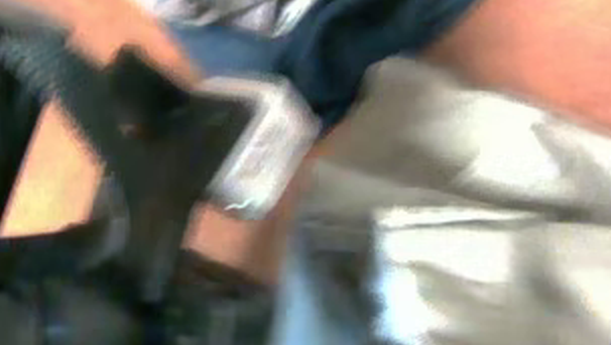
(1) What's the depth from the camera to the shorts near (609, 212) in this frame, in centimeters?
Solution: 26.8 cm
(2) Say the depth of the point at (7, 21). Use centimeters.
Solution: 12.9 cm
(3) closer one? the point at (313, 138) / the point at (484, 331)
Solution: the point at (484, 331)
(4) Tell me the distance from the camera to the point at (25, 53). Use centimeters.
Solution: 13.3 cm
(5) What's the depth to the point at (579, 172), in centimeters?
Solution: 27.9 cm
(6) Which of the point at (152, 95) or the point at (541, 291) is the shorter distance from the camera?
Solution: the point at (152, 95)
